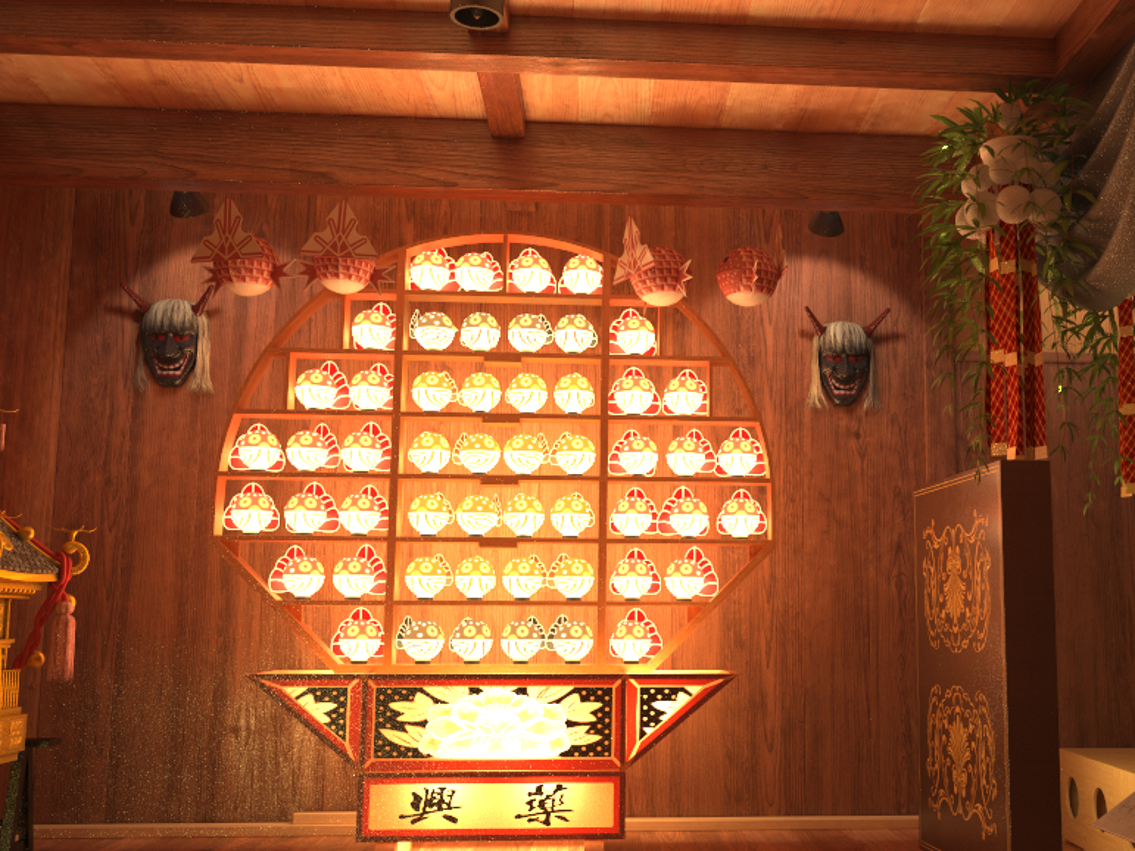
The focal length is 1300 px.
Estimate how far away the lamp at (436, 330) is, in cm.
469.2
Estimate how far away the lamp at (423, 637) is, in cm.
453.5
